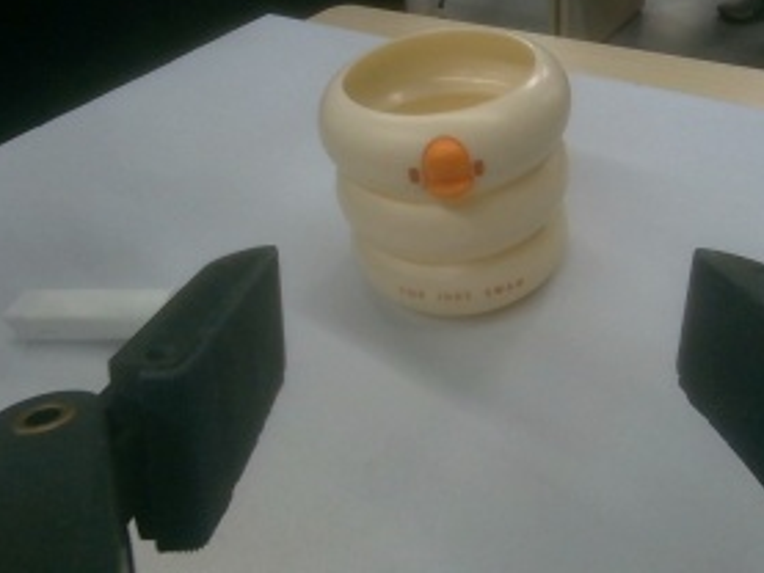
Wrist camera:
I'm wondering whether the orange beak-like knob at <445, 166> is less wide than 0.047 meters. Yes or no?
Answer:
Yes.
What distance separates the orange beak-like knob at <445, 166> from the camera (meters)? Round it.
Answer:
0.21 meters.
